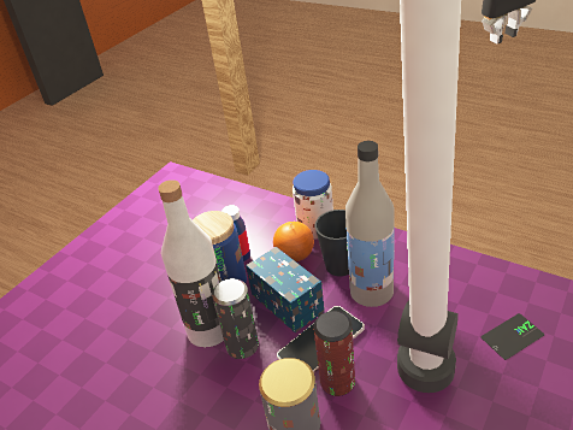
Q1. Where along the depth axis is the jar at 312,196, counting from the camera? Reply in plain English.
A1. Roughly 108.5cm from the viewpoint.

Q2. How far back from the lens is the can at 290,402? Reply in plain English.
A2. 76.0cm, roughly.

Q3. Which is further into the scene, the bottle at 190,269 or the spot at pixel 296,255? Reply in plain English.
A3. That would be the spot at pixel 296,255.

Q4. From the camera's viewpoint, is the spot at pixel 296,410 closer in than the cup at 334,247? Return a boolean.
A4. True

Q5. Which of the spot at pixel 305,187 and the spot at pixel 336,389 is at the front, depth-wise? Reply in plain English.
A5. The spot at pixel 336,389, by the look of it.

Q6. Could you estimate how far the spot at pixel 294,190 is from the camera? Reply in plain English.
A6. It's roughly 110.8cm from the lens.

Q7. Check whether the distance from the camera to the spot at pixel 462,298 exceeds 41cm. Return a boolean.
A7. True

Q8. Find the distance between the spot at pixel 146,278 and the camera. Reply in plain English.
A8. 112.1cm, roughly.

